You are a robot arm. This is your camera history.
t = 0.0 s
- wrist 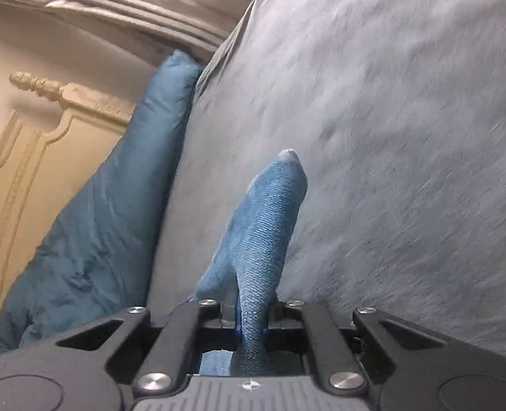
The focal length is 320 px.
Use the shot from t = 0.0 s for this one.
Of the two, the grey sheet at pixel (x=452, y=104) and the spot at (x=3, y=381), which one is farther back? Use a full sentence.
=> Comparing how far the grey sheet at pixel (x=452, y=104) and the spot at (x=3, y=381) are from the camera, the farther is the grey sheet at pixel (x=452, y=104).
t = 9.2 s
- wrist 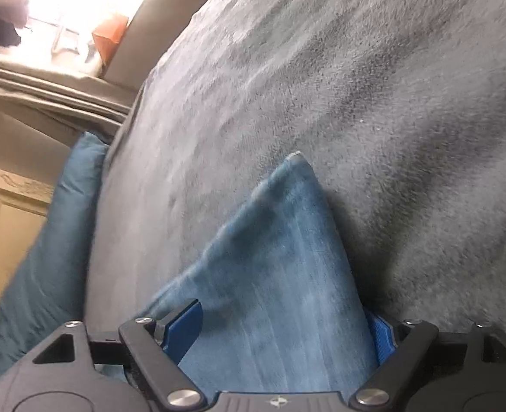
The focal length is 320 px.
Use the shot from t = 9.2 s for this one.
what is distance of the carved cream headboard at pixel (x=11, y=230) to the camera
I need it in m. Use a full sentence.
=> From the lens, the carved cream headboard at pixel (x=11, y=230) is about 1.160 m away.
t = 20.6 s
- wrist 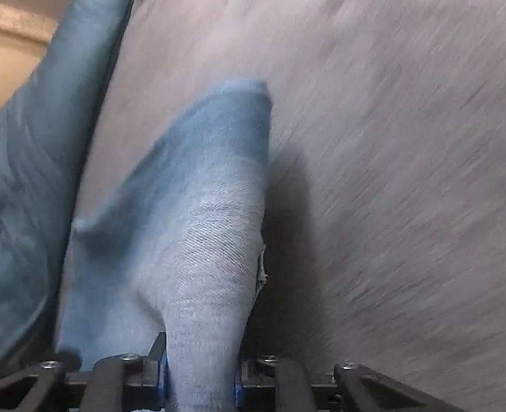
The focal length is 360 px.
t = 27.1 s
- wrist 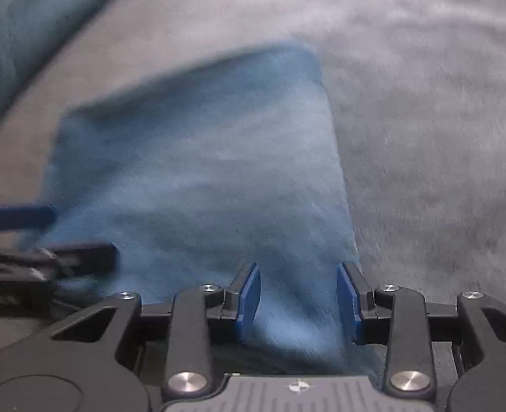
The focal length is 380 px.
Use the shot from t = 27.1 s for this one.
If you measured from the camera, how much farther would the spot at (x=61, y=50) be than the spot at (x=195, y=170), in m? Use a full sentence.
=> Seen from the camera, the spot at (x=61, y=50) lies further off than the spot at (x=195, y=170) by about 0.449 m.
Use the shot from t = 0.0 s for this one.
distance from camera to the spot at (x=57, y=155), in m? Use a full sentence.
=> The distance from the camera to the spot at (x=57, y=155) is 1.004 m.
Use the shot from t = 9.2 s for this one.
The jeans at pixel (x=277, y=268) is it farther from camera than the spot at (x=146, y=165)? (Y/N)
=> N
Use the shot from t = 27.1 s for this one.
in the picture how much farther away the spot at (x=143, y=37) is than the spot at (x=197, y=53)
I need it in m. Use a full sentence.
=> The depth offset of the spot at (x=143, y=37) relative to the spot at (x=197, y=53) is 0.112 m.
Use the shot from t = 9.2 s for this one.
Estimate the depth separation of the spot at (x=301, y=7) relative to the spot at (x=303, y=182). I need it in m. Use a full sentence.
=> The camera's distance to the spot at (x=301, y=7) is greater than its distance to the spot at (x=303, y=182) by 0.084 m.
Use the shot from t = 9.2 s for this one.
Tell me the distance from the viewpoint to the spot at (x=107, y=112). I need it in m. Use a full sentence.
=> From where the picture was taken, the spot at (x=107, y=112) is about 1.443 m away.
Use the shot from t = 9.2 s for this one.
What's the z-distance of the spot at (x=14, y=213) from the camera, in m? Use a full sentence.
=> In camera coordinates, the spot at (x=14, y=213) has a depth of 1.200 m.
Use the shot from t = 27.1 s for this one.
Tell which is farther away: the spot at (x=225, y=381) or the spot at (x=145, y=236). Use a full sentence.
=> Of the pair the spot at (x=225, y=381) and the spot at (x=145, y=236), the one farther out is the spot at (x=145, y=236).
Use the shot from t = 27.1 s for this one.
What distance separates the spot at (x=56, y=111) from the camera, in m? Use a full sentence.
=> The distance from the camera to the spot at (x=56, y=111) is 0.489 m.
